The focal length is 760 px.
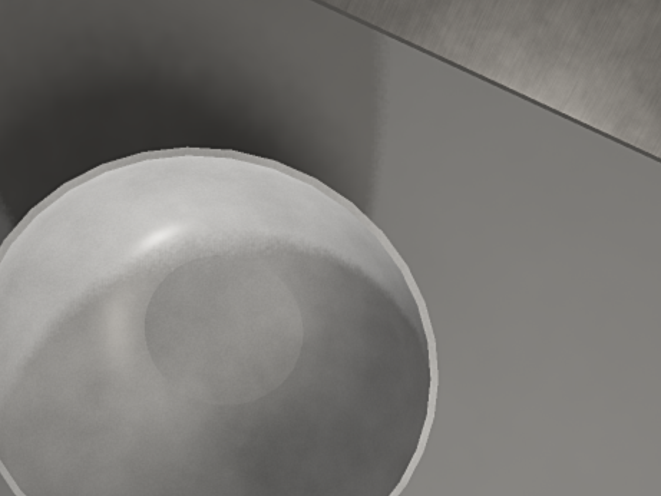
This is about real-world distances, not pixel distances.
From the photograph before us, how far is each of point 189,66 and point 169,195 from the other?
0.058 meters

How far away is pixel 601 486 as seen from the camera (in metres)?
0.378

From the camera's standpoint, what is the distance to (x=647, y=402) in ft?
1.206

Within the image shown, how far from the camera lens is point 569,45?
118.8cm

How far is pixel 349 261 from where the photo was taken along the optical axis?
32.6 cm

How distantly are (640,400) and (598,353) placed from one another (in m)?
0.033

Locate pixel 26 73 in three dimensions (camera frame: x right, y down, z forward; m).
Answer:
(-0.132, -0.076, 0.331)

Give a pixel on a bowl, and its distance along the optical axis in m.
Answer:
(202, 367), 0.358 m

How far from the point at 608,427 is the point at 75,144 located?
0.286 m

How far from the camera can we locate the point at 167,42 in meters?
0.329

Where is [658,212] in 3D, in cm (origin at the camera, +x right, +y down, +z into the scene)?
(15.0, -1.6, 34.7)

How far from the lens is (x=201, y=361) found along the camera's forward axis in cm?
35.8

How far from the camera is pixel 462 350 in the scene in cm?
36.1

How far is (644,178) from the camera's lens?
13.50 inches
